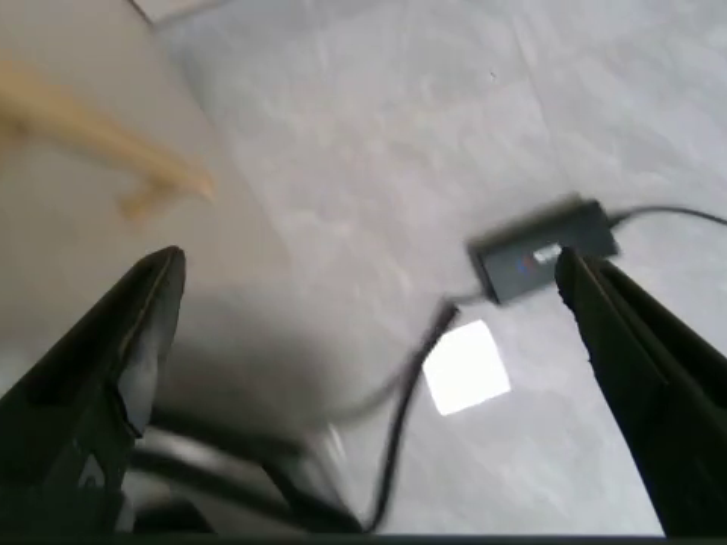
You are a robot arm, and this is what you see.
what is distance of the spot at (382, 294) to the camera -> around 78.7 cm
Can you measure the spot at (385, 521) to the spot at (340, 268)? -> around 43.1 cm
What is the distance between the camera and the spot at (340, 268)? -> around 77.7 cm
